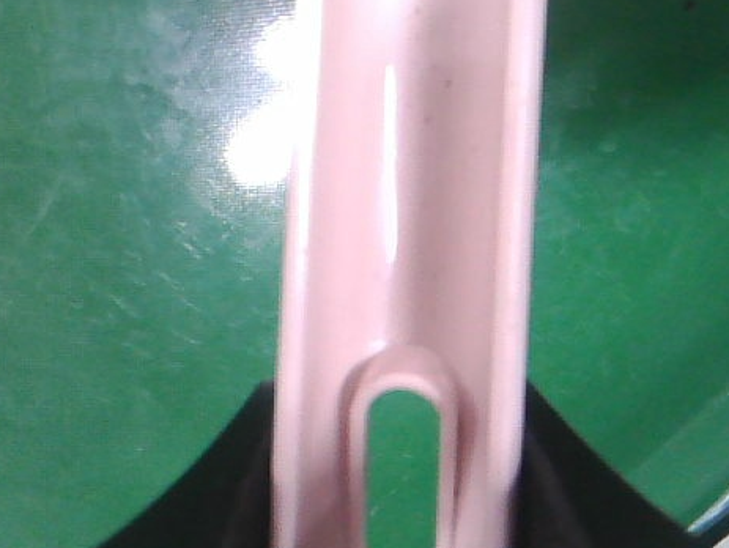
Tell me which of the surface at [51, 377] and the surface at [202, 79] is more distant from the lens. surface at [51, 377]
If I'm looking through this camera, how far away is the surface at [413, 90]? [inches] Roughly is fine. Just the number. 4
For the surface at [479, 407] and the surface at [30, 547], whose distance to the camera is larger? surface at [30, 547]
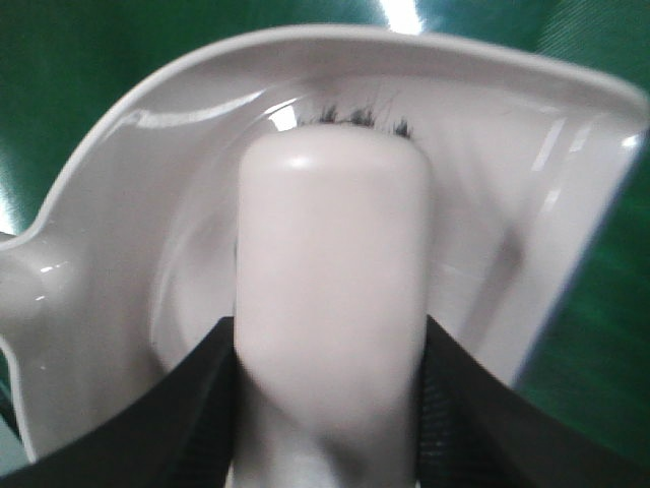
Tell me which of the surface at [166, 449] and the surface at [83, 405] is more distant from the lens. surface at [83, 405]
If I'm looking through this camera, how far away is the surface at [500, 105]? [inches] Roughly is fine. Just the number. 7
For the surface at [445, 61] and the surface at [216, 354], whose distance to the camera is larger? surface at [445, 61]
